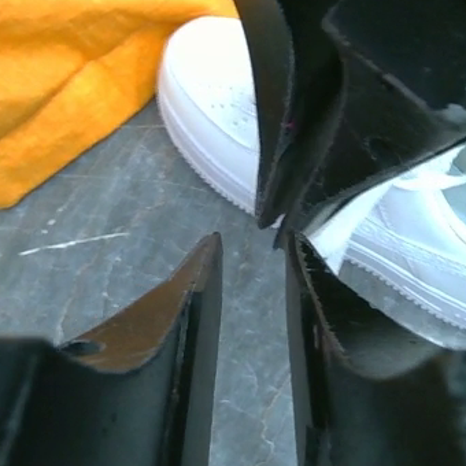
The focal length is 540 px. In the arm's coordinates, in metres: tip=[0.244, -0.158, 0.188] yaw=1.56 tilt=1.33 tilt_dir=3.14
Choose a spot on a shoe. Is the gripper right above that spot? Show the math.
Shoe: pixel (450, 228)
Going straight down, the gripper lands at: (267, 345)
Gap right in the image ≈ 0.085 m
Gap up in the image ≈ 0.037 m
Image right, in the arm's axes = (cos(yaw), sin(yaw)) = (cos(1.56), sin(1.56)) = (0.011, 1.000)
Image up, in the arm's axes = (-sin(yaw), cos(yaw)) = (-1.000, 0.011)
Move = gap right × image right + gap up × image up = 0.085 × (0.011, 1.000) + 0.037 × (-1.000, 0.011) = (-0.036, 0.085) m
Goal = tip + move = (0.244, -0.158) + (-0.036, 0.085) = (0.208, -0.073) m
Length of the move = √((-0.036)² + 0.085²) = 0.092 m
Lined up (within 0.02 m)? 0.092 ≥ 0.02, so no
